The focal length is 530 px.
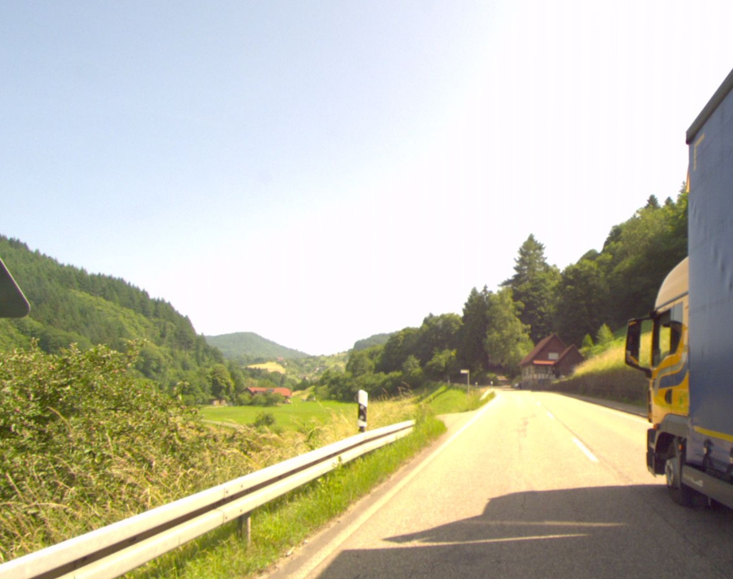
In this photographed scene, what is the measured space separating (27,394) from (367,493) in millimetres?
4508

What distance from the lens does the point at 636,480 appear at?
7.32 metres

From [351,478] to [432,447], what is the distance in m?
5.11

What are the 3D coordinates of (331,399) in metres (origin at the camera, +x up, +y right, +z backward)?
(-1.71, -0.44, -8.44)

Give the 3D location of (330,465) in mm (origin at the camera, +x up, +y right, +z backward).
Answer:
(-2109, -384, -6499)

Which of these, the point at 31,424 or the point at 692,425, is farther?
the point at 31,424

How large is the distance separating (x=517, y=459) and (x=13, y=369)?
8.17 meters

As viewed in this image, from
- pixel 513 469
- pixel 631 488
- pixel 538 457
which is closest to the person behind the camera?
pixel 631 488

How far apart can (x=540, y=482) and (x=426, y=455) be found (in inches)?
155

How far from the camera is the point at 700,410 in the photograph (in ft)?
14.6

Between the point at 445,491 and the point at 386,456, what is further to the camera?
the point at 386,456

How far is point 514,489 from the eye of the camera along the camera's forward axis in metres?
7.23

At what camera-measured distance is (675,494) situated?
5107mm

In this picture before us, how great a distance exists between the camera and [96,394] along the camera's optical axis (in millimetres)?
7723

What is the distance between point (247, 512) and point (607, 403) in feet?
98.1

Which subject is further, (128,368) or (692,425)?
(128,368)

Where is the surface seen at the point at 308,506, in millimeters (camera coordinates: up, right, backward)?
(-2378, -589, -5929)

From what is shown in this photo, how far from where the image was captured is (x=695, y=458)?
5.08m

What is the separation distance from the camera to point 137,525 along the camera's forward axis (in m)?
5.52

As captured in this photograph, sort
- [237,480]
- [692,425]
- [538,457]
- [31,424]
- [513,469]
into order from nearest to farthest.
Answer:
1. [692,425]
2. [237,480]
3. [31,424]
4. [513,469]
5. [538,457]

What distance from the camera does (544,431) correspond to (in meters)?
15.2

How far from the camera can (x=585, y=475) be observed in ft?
26.1

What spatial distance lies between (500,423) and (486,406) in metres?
10.9
